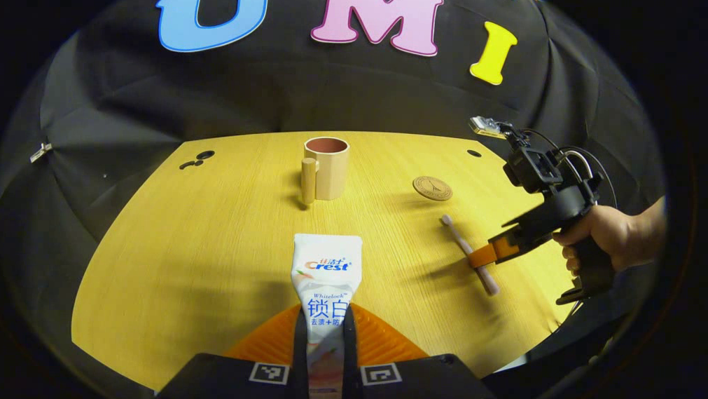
1. From the camera, how far is the stubby side handle @ x=309, y=182? (Unit: cm) Roughly is fine. Just the number.
34
2. From the camera, how far is the toothbrush @ x=468, y=252? (Unit: cm) Roughly is fine. Just the number.
33
3. From the camera, how far is the yellow wood-grain desktop @ x=211, y=245? (Unit: cm) Roughly is fine. Just the number.
28
4. From the camera, how far is the spot at x=164, y=190? (Unit: cm) Roughly is fine. Just the number.
36
5. From the camera, how far is the spot at x=314, y=244? (Unit: cm) Roughly is fine. Just the number.
15
6. From the camera, how far is the spot at x=247, y=273? (Unit: cm) Roughly is fine. Just the number.
25
7. What distance is the spot at x=468, y=257 from the camera at? (Unit: cm) Roughly is fine. Just the number.
32
